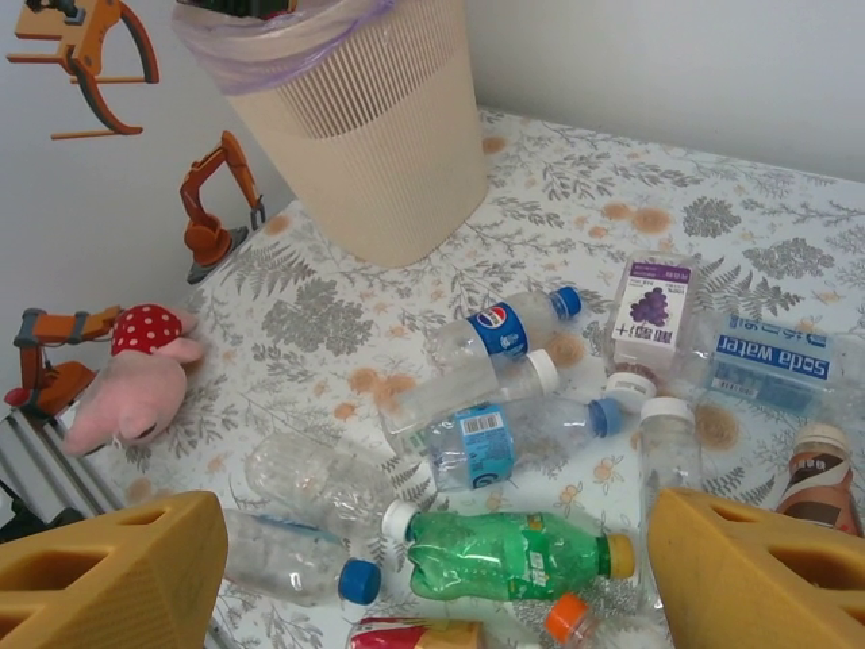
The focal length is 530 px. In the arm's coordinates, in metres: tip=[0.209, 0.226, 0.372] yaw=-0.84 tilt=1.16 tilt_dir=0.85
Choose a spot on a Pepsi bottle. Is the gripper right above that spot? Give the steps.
Pepsi bottle: pixel (500, 325)
Where the gripper would land: below the image
Error right in the image ≈ -0.018 m
Error up in the image ≈ 0.275 m
Image right, in the arm's axes = (cos(yaw), sin(yaw)) = (cos(-0.84), sin(-0.84)) = (0.667, -0.745)
Image up, in the arm's axes = (-sin(yaw), cos(yaw)) = (0.745, 0.667)
Move = error right * image right + error up * image up = -0.018 * (0.667, -0.745) + 0.275 * (0.745, 0.667) = (0.193, 0.197) m
Target = tip + move = (0.209, 0.226) + (0.193, 0.197) = (0.402, 0.423) m
Distance to move = sqrt(0.193^2 + 0.197^2) = 0.276 m
Lined up (within 0.02 m)? 0.276 >= 0.02, so no
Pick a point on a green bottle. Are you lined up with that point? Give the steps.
Green bottle: pixel (521, 555)
Where the gripper would land: below the image
Error right in the image ≈ -0.020 m
Error up in the image ≈ 0.075 m
Image right, in the arm's axes = (cos(yaw), sin(yaw)) = (cos(-0.84), sin(-0.84)) = (0.667, -0.745)
Image up, in the arm's axes = (-sin(yaw), cos(yaw)) = (0.745, 0.667)
Move = error right * image right + error up * image up = -0.020 * (0.667, -0.745) + 0.075 * (0.745, 0.667) = (0.043, 0.065) m
Target = tip + move = (0.209, 0.226) + (0.043, 0.065) = (0.252, 0.291) m
Distance to move = sqrt(0.043^2 + 0.065^2) = 0.078 m
Lined up (within 0.02 m)? 0.078 >= 0.02, so no
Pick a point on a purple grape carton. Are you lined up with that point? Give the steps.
Purple grape carton: pixel (649, 308)
Where the gripper would land: below the image
Error right in the image ≈ 0.115 m
Error up in the image ≈ 0.278 m
Image right, in the arm's axes = (cos(yaw), sin(yaw)) = (cos(-0.84), sin(-0.84)) = (0.667, -0.745)
Image up, in the arm's axes = (-sin(yaw), cos(yaw)) = (0.745, 0.667)
Move = error right * image right + error up * image up = 0.115 * (0.667, -0.745) + 0.278 * (0.745, 0.667) = (0.284, 0.100) m
Target = tip + move = (0.209, 0.226) + (0.284, 0.100) = (0.493, 0.326) m
Distance to move = sqrt(0.284^2 + 0.100^2) = 0.301 m
Lined up (within 0.02 m)? 0.301 >= 0.02, so no
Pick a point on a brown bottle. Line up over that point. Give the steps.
Brown bottle: pixel (811, 473)
Where the gripper would land: below the image
Error right in the image ≈ 0.186 m
Error up in the image ≈ 0.117 m
Image right, in the arm's axes = (cos(yaw), sin(yaw)) = (cos(-0.84), sin(-0.84)) = (0.667, -0.745)
Image up, in the arm's axes = (-sin(yaw), cos(yaw)) = (0.745, 0.667)
Move = error right * image right + error up * image up = 0.186 * (0.667, -0.745) + 0.117 * (0.745, 0.667) = (0.211, -0.061) m
Target = tip + move = (0.209, 0.226) + (0.211, -0.061) = (0.420, 0.165) m
Distance to move = sqrt(0.211^2 + (-0.061)^2) = 0.220 m
Lined up already (within 0.02 m)? 0.220 >= 0.02, so no
